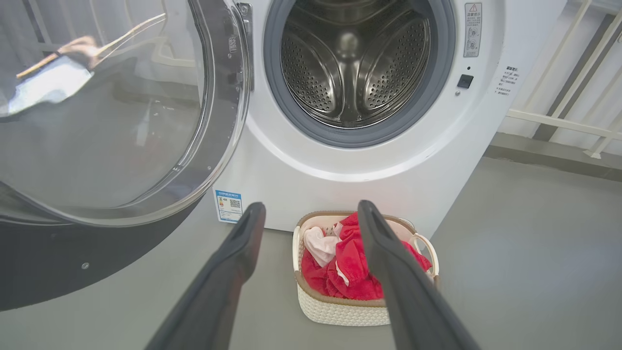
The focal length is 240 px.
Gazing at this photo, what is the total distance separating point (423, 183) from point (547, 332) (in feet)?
1.498

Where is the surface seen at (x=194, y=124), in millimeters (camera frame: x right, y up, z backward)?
(-169, 63, -347)

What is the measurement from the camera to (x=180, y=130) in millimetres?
331

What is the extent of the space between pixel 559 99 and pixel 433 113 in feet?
4.167

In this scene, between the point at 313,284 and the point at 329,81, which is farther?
the point at 329,81

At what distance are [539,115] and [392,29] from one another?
1.174 meters

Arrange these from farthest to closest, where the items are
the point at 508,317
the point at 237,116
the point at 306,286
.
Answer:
the point at 508,317, the point at 306,286, the point at 237,116

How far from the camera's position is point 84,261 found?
0.250 m

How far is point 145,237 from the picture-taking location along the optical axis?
320 mm

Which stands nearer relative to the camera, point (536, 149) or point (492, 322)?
point (492, 322)

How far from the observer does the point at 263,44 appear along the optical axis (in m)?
0.427

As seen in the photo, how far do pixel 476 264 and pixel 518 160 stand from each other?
2.877 feet

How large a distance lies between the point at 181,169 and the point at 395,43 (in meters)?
0.599

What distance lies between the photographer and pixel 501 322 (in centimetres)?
52.3

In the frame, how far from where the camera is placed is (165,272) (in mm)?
548

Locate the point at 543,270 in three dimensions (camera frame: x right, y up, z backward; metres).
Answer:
(0.671, -0.298, -0.655)

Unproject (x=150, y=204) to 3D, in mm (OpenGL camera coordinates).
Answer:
(-166, -39, -245)

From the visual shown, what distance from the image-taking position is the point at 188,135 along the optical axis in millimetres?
344

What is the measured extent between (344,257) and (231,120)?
34.6 centimetres

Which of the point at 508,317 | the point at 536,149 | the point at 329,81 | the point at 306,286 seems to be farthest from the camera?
the point at 536,149

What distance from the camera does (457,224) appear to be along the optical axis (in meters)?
0.782

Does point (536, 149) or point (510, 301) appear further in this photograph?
point (536, 149)

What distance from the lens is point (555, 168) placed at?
3.788 ft
